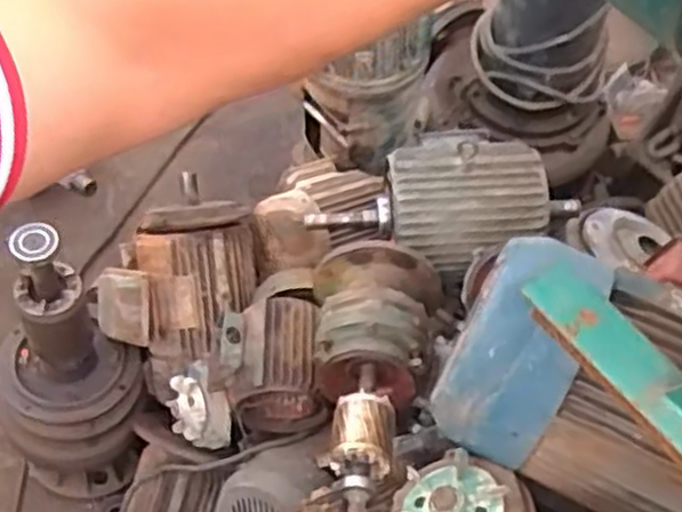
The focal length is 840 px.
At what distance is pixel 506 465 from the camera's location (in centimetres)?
92.6

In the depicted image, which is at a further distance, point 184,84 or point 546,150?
point 546,150

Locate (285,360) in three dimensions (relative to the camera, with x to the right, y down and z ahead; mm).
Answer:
(-77, 143, 1141)

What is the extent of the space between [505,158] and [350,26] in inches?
35.49

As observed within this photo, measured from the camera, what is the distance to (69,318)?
1175 mm

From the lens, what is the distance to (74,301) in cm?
115.9

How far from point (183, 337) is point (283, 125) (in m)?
0.768

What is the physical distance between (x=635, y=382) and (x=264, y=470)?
0.663 m

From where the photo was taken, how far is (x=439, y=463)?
97.2 centimetres

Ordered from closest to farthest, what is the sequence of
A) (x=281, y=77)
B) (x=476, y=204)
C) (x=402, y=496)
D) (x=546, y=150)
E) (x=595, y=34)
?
(x=281, y=77)
(x=402, y=496)
(x=476, y=204)
(x=595, y=34)
(x=546, y=150)

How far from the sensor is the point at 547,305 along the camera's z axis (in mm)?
611

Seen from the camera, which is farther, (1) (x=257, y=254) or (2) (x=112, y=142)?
(1) (x=257, y=254)

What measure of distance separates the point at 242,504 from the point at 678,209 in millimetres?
866

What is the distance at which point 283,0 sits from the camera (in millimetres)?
322

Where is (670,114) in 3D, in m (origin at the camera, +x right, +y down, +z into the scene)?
(0.594, -0.253, 1.591)

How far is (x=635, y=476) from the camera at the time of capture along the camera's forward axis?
85.9 cm

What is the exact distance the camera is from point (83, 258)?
1.839 metres

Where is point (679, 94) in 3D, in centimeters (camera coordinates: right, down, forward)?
(59.3, -28.2, 154.9)

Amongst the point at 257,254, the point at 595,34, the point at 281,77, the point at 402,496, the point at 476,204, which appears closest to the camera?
the point at 281,77

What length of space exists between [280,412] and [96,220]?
2.743 ft

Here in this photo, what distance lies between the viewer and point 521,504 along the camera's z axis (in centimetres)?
90.9

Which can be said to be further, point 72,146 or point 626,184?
point 626,184

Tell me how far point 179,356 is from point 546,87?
32.10 inches
